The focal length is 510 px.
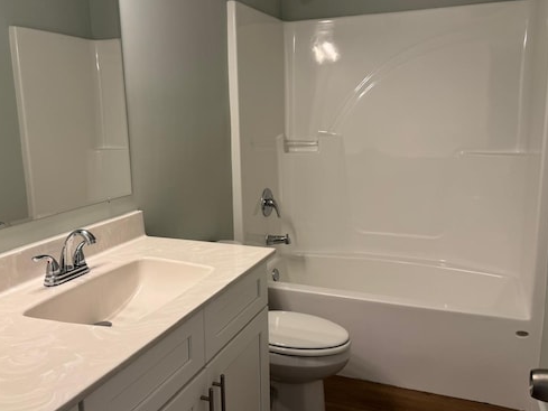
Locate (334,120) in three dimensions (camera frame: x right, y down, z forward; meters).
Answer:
(0.38, -0.54, 3.22)

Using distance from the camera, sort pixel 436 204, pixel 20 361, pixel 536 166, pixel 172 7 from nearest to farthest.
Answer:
pixel 20 361 → pixel 172 7 → pixel 536 166 → pixel 436 204

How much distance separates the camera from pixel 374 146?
3.15 metres

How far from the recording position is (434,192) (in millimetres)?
3059

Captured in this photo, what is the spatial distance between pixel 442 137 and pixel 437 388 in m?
1.40

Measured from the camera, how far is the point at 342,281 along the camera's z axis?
10.5 feet

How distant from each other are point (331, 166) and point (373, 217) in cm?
42

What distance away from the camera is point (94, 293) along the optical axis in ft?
4.90

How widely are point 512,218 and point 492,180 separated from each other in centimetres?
24

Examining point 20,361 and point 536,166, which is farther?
point 536,166

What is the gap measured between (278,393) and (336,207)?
4.66 feet

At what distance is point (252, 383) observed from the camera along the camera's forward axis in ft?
5.45

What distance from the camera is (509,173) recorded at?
9.44 ft

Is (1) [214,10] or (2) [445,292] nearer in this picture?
(1) [214,10]

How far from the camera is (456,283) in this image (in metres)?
3.01

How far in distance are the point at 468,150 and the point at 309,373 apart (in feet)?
5.50

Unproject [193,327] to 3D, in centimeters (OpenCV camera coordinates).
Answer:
(-20, 30, 126)

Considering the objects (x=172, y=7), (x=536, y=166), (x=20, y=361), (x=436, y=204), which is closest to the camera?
(x=20, y=361)

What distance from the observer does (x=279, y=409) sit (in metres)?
2.16

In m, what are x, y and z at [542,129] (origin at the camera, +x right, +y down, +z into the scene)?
(1.19, -0.34, 2.30)

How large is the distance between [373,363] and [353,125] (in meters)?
1.43

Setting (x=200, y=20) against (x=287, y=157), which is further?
(x=287, y=157)

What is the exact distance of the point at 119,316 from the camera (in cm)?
156
